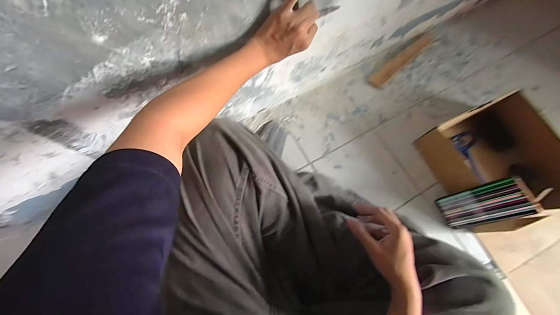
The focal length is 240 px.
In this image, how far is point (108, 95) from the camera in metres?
0.356

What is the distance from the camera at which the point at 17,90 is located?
0.932 ft

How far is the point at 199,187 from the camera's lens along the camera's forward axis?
385 mm

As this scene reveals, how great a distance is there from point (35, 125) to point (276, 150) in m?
0.387

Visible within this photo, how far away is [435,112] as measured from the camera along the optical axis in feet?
2.181

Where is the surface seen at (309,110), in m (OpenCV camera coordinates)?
(0.082, -0.130, 0.670)

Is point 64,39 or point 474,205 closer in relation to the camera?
point 64,39

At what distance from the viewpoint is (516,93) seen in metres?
0.585

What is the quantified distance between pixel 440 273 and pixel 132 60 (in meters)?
0.520

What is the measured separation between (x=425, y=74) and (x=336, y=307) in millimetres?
678

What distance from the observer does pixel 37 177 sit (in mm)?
434

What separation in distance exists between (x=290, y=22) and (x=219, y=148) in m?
0.225

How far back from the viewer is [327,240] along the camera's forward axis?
0.436 meters

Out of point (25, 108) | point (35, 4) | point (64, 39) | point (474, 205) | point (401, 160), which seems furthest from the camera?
point (401, 160)

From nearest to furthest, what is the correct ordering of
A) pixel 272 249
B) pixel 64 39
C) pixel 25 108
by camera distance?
pixel 64 39
pixel 25 108
pixel 272 249

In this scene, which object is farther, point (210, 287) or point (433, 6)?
point (433, 6)

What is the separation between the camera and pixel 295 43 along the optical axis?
376mm

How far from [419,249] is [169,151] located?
388mm

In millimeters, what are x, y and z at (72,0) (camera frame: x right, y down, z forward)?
(-206, -155, 237)

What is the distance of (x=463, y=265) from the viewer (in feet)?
1.153

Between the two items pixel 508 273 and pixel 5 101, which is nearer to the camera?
pixel 5 101

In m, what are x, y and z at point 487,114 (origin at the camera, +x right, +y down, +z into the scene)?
(0.539, -0.111, 0.621)

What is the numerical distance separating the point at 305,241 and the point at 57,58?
1.415 feet
